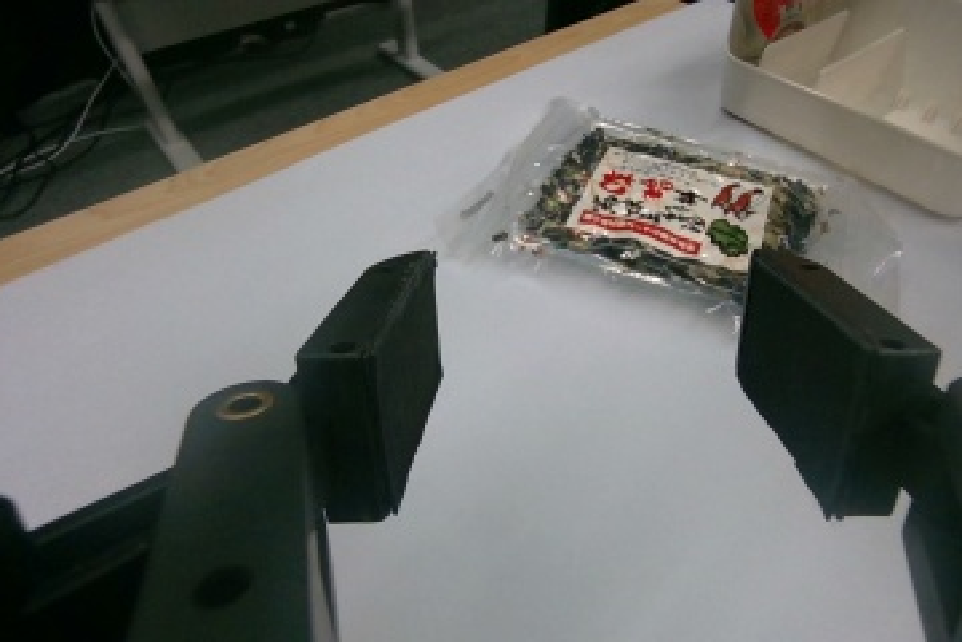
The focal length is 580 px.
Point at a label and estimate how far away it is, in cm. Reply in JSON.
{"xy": [688, 209], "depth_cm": 37.6}
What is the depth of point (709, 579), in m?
0.240
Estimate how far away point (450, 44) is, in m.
2.047
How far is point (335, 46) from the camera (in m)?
2.008
